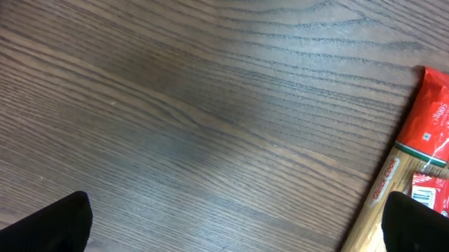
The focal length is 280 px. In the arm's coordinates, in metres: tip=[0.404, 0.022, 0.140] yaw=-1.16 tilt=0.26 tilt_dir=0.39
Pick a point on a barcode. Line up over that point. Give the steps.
Barcode: at (423, 193)
Where the gripper would land: (230, 115)
Offset right in the picture ≈ 0.151 m
Offset up in the picture ≈ -0.052 m
Picture right, in the arm's axes = (cos(yaw), sin(yaw)) = (cos(-1.16), sin(-1.16)) = (0.399, -0.917)
Picture up, in the arm's axes = (-sin(yaw), cos(yaw)) = (0.917, 0.399)
Move = offset right × picture right + offset up × picture up = 0.151 × (0.399, -0.917) + (-0.052) × (0.917, 0.399) = (0.013, -0.159) m
Target = tip + move = (0.404, 0.022) + (0.013, -0.159) = (0.417, -0.137) m
Length of the move = √(0.013² + (-0.159)²) = 0.160 m
Lined up to begin with (within 0.02 m)? 0.160 ≥ 0.02, so no
